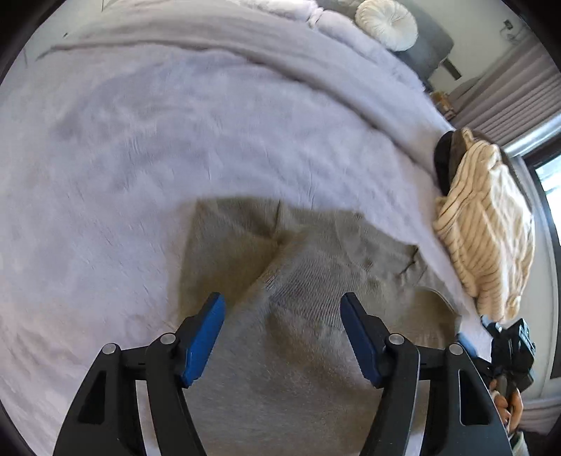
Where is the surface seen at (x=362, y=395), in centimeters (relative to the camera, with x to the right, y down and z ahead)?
(9.9, 19.0, 19.6)

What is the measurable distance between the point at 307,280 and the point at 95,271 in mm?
205

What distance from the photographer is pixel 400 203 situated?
320 millimetres

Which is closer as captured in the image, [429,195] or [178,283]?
[178,283]

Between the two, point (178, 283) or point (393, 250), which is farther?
point (393, 250)

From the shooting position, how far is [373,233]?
0.884 ft

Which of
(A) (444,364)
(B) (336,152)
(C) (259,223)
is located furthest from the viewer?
(B) (336,152)

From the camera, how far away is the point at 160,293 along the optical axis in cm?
16.3

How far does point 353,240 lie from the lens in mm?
252

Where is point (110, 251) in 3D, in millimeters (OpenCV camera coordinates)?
(-152, 12, 150)

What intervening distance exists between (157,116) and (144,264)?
17.4 cm

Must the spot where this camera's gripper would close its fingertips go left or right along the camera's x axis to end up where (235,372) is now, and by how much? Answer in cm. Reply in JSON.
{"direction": "left", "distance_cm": 4.0}

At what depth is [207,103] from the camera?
0.232 meters

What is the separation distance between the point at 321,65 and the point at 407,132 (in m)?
0.240

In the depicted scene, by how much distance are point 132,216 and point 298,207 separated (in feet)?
0.567

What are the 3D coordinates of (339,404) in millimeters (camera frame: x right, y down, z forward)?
(67, 187, 185)

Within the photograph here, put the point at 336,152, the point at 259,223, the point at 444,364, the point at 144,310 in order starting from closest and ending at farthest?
the point at 444,364
the point at 144,310
the point at 259,223
the point at 336,152

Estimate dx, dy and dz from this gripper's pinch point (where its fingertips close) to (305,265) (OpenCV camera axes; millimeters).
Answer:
(26, -7, 85)

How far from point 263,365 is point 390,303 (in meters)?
0.180

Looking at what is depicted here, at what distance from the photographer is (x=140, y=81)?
0.641 feet

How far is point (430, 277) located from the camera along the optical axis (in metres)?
0.289

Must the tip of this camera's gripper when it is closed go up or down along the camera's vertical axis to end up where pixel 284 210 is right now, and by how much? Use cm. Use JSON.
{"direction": "up", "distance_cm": 6.4}

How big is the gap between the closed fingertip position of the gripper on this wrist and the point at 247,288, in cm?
6.7

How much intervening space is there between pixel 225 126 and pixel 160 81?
0.134 meters

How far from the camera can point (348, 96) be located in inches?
13.23

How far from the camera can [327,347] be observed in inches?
7.84

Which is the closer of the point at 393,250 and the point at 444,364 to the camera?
the point at 444,364
